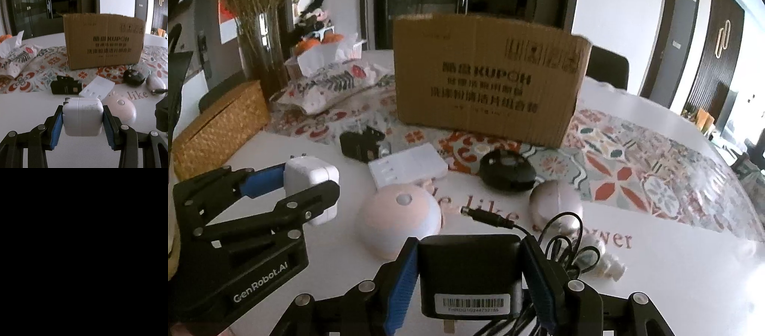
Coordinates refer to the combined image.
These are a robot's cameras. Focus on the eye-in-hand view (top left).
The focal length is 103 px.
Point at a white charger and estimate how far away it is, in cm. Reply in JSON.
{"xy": [83, 116], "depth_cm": 10.0}
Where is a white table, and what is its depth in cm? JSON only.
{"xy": [8, 115], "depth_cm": 18.2}
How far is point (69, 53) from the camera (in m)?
0.255
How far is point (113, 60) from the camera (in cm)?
28.7
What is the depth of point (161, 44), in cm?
52.6
